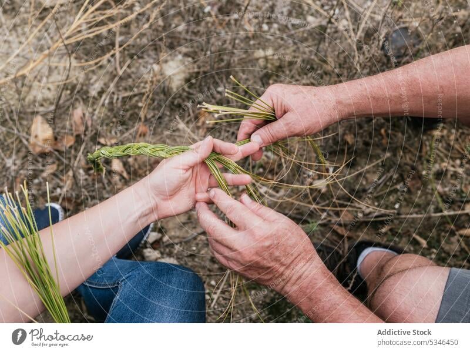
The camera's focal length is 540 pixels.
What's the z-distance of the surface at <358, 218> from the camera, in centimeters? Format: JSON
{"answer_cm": 99.1}

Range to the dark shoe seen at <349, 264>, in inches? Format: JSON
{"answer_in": 38.4}

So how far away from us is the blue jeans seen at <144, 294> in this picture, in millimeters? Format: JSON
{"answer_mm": 832}

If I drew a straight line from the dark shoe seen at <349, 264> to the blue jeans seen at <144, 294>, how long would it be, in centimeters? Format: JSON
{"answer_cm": 37.3}

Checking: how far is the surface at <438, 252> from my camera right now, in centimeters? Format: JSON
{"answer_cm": 97.9}

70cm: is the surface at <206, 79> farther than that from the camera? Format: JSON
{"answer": true}

